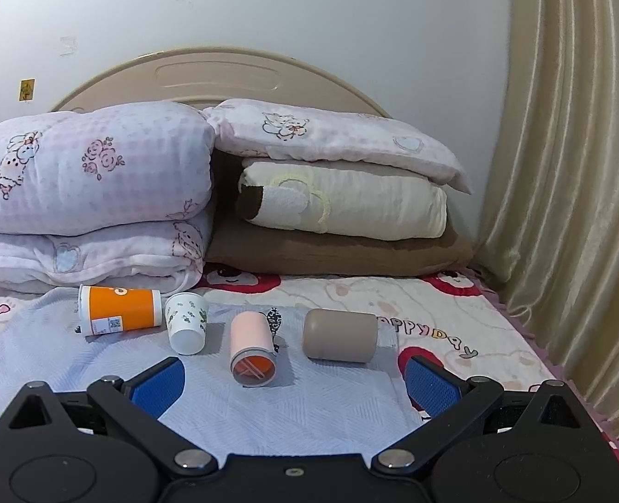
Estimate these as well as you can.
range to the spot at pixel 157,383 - 0.094 meters
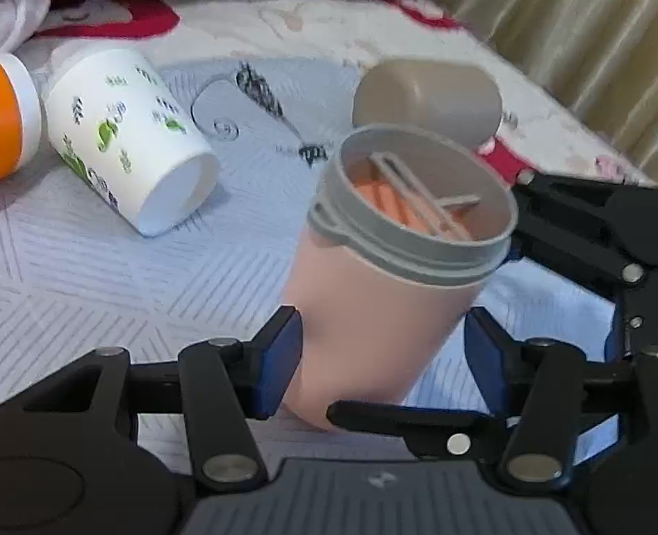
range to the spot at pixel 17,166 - 0.214 meters
